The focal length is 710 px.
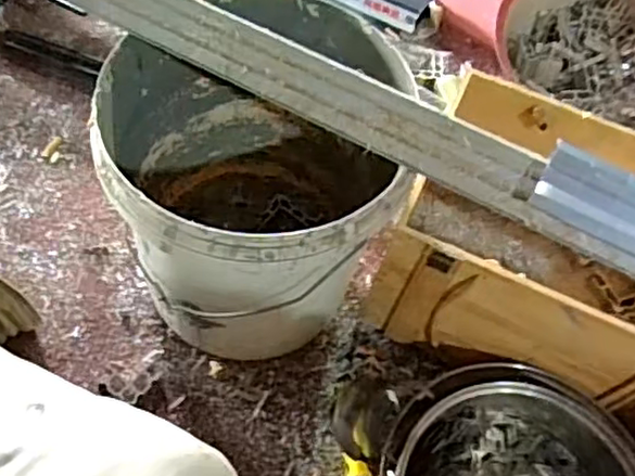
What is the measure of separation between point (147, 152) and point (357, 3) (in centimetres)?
54.6

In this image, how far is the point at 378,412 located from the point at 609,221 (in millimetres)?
300

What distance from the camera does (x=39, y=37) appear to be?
1065 millimetres

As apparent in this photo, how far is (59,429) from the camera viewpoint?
464 mm

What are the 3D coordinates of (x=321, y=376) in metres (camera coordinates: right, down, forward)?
(0.004, 0.161, 0.840)

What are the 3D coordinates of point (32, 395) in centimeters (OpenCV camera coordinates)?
(-20.5, 11.3, 51.1)

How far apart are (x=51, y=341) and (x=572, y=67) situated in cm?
77.6

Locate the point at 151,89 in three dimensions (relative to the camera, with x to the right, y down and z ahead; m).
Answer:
(-0.172, -0.154, 0.722)

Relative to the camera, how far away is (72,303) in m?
0.850

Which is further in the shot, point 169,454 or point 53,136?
point 53,136

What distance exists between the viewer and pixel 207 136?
0.858 metres

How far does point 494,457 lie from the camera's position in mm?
777

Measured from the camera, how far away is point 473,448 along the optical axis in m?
0.775

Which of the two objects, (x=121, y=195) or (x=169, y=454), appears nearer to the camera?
(x=169, y=454)

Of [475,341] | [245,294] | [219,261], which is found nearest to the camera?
[219,261]

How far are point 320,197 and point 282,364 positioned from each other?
0.214m

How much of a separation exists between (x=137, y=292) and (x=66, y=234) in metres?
0.127

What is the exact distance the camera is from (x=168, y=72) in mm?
734

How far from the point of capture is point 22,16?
107.4 cm

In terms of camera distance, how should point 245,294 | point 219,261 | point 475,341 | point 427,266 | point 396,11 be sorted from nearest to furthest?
point 219,261 → point 245,294 → point 427,266 → point 475,341 → point 396,11

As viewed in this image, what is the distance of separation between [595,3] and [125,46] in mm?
712

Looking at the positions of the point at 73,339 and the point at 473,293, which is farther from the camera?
the point at 73,339

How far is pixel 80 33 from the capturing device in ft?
3.568
